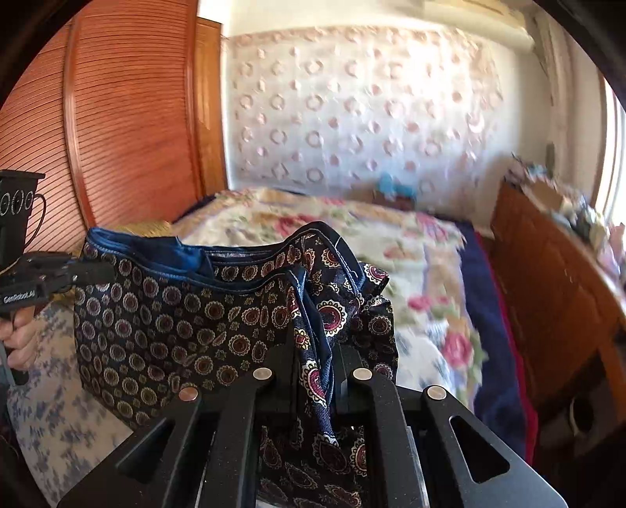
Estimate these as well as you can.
Question: Find which of point (342,115) and point (422,296) lies farther from the camera.
Answer: point (342,115)

Question: Give the range difference of point (308,111) relative to the wooden wardrobe at (117,137). Give it in m.
Answer: 1.07 meters

Question: From the wooden wardrobe at (117,137), how far is point (423,188), in m?
Answer: 2.06 meters

Question: Could you estimate how far point (282,234) is from the camera, in m?
Answer: 1.06 meters

Question: In this picture, how far from the camera is point (423,188), in m?
Answer: 1.81 meters

Question: Give me the depth of point (247,143). Give it in m.
Answer: 2.06 meters

